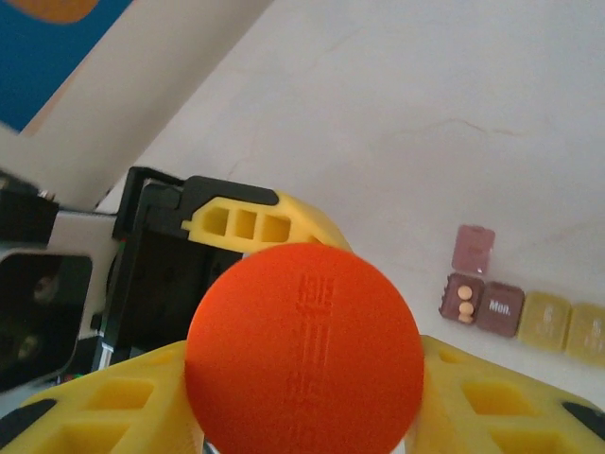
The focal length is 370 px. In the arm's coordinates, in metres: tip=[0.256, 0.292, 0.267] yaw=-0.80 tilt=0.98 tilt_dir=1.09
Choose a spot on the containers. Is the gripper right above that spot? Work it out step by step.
Containers: at (500, 307)
Going straight down, the gripper lands at: (305, 359)
Offset right in the picture ≈ 0.060 m
Offset up in the picture ≈ 0.057 m
Picture right, in the arm's axes = (cos(yaw), sin(yaw)) = (cos(-0.80), sin(-0.80)) = (0.697, -0.717)
Picture up, in the arm's axes = (-sin(yaw), cos(yaw)) = (0.717, 0.697)
Move = offset right * picture right + offset up * picture up = 0.060 * (0.697, -0.717) + 0.057 * (0.717, 0.697) = (0.083, -0.003) m
Target = tip + move = (0.256, 0.292) + (0.083, -0.003) = (0.339, 0.289) m
Distance to move = sqrt(0.083^2 + (-0.003)^2) = 0.083 m
Lined up (within 0.02 m)? 0.083 >= 0.02, so no
